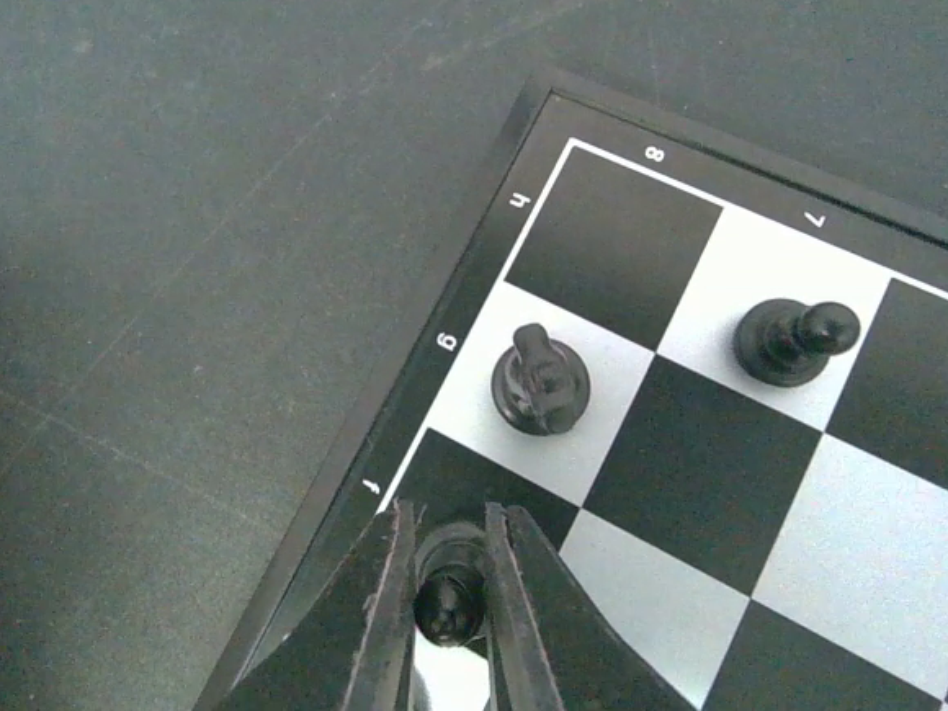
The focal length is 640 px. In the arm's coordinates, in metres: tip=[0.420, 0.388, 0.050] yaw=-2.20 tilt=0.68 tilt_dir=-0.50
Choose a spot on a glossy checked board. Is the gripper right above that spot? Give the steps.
Glossy checked board: at (762, 532)
Going straight down, the gripper lands at: (456, 535)
Offset right in the image ~ 0.052 m
Offset up in the image ~ 0.000 m
Image right, in the arm's axes = (cos(yaw), sin(yaw)) = (cos(-2.20), sin(-2.20)) = (-0.589, -0.808)
Image up, in the arm's axes = (-sin(yaw), cos(yaw)) = (0.808, -0.589)
Move = offset right * image right + offset up * image up = 0.052 * (-0.589, -0.808) + 0.000 * (0.808, -0.589) = (-0.031, -0.042) m
Goal = tip + move = (0.420, 0.388) + (-0.031, -0.042) = (0.389, 0.346) m
Length of the move = sqrt((-0.031)**2 + (-0.042)**2) = 0.052 m
Lined up (within 0.02 m)? 0.052 >= 0.02, so no
